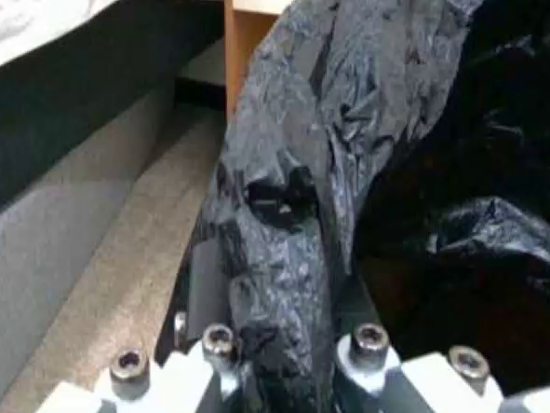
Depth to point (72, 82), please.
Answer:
52.3 cm
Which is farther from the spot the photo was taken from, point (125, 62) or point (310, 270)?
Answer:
point (125, 62)
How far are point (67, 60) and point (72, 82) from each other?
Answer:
2.4 cm
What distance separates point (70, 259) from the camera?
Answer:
63.8 cm
